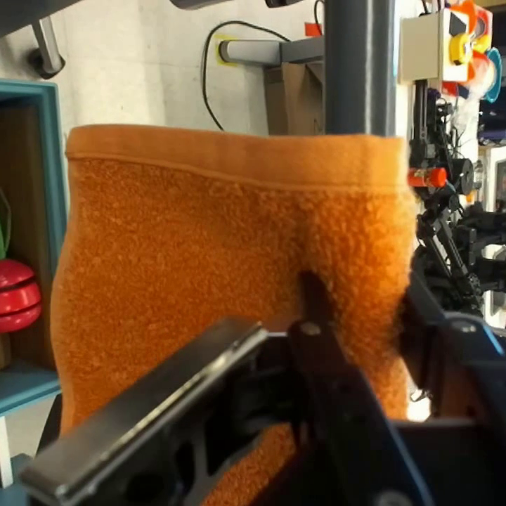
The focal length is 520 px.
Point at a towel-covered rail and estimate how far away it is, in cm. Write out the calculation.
Pixel: (359, 70)
Opposite edges: (325, 68), (396, 68)
Span in pixels = 396 - 325 = 71 px
Actual span: about 2.0 cm
Distance = focal length * actual span / span in pixels = 520 * 2.0 / 71 = 14.6 cm
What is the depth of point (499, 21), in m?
1.749
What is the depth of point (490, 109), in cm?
176.4
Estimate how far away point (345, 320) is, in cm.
14.8
